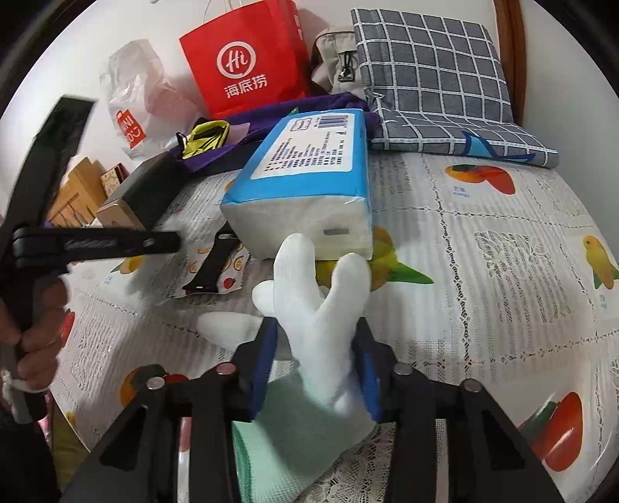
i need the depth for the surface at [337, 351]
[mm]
Somewhere near 99mm.

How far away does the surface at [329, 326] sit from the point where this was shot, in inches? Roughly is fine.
Roughly 4in.

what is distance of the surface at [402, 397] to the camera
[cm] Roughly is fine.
About 6cm from the camera.

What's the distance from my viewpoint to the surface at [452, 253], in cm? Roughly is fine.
Roughly 14cm.

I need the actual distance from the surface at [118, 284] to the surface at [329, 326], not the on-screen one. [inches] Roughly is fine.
roughly 10in

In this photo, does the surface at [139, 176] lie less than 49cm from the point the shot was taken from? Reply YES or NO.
YES

